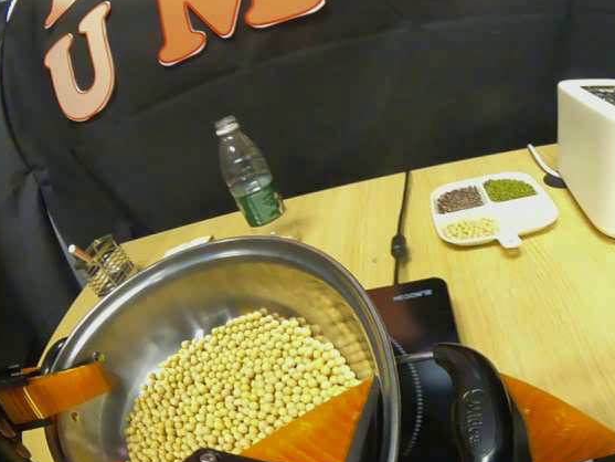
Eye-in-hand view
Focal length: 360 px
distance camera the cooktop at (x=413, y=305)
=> 27.1 cm
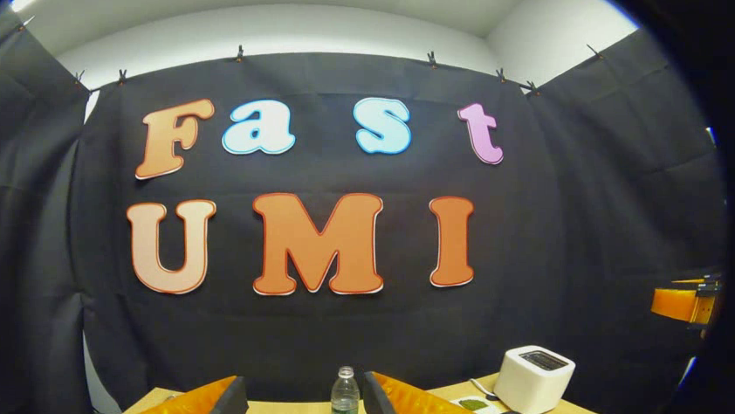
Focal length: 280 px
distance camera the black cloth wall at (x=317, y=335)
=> 71.0 cm
